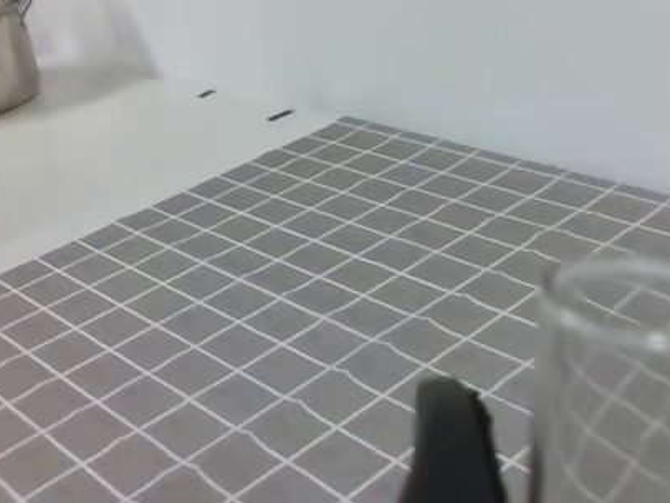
[INFO] pixel (305, 335) depth from viewpoint: 66.6 cm
[INFO] line length pixel (459, 148) to pixel (287, 192): 16.9 cm
[INFO] pixel (114, 81) camera range: 125.6 cm
[INFO] pixel (287, 192) camera depth: 88.4 cm
[INFO] how much farther pixel (561, 111) is than pixel (250, 427): 25.5 cm
[INFO] Euclidean pixel (561, 111)–pixel (318, 187): 21.6 cm
[INFO] pixel (114, 81) distance from pixel (250, 427): 77.9 cm
[INFO] pixel (318, 187) depth value: 88.7 cm
